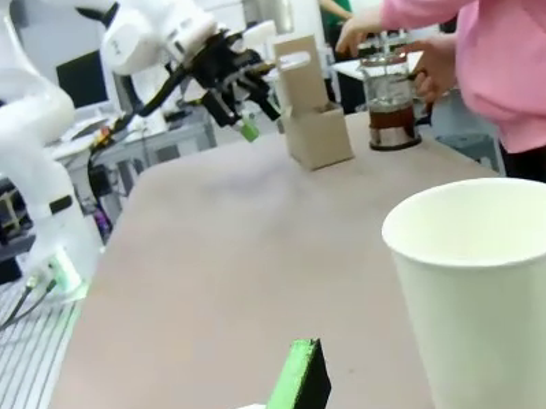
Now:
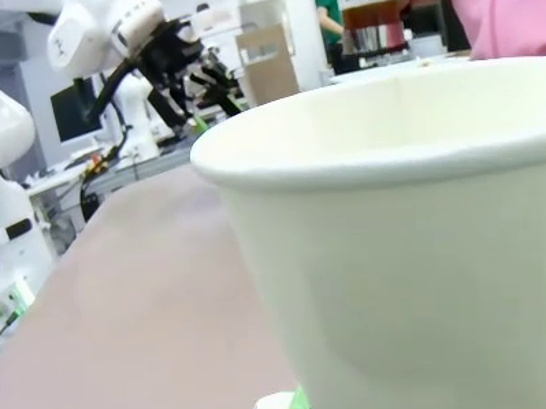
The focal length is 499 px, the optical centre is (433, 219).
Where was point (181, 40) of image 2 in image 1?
[232, 51]
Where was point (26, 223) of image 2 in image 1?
[68, 199]
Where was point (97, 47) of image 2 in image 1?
[151, 49]
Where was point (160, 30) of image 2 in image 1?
[213, 41]
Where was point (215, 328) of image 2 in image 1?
[287, 298]
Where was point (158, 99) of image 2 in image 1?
[211, 102]
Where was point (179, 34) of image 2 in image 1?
[231, 47]
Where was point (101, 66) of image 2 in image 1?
[152, 64]
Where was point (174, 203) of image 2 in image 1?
[213, 188]
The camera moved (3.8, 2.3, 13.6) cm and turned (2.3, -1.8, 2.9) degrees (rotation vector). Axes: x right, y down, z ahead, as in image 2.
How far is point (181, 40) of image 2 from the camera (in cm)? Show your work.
Match in image 1: (232, 51)
Lens distortion: too large to triangulate
Depth by eye ≈ 57.3 cm
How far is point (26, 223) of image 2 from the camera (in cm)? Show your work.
Match in image 1: (68, 199)
Lens distortion: too large to triangulate
Depth by eye ≈ 68.0 cm
